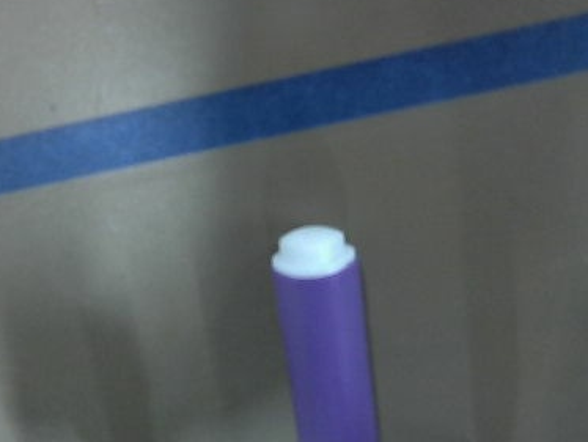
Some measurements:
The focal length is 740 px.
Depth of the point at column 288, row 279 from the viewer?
Around 13.7 centimeters

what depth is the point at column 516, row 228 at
Around 14.9 centimeters

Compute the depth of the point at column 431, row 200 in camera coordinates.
Around 14.7 centimeters

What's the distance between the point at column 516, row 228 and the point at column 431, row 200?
Around 1.9 centimeters

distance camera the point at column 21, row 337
Around 15.4 centimeters

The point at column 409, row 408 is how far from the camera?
Around 16.1 centimeters

